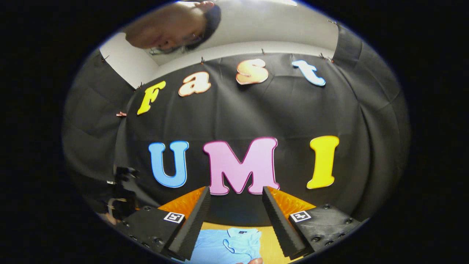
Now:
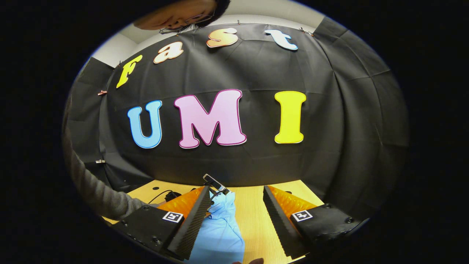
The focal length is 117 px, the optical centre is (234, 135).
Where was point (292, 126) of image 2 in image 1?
[325, 171]
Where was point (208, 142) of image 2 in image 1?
[239, 191]
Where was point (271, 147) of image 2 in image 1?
[302, 192]
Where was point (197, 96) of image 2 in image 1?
[229, 143]
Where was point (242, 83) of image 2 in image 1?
[276, 129]
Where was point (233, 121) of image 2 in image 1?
[267, 171]
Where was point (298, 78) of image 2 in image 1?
[330, 119]
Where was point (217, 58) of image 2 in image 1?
[249, 98]
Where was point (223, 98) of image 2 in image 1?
[258, 148]
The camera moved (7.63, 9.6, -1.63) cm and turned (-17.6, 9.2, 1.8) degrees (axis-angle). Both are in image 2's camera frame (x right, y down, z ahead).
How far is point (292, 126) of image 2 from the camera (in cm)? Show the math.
Same point in image 1: (325, 171)
Lens distortion: too large to triangulate
Depth by eye ≈ 54.9 cm
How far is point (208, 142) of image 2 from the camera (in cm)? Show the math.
Same point in image 1: (239, 191)
Lens distortion: too large to triangulate
Depth by eye ≈ 57.3 cm
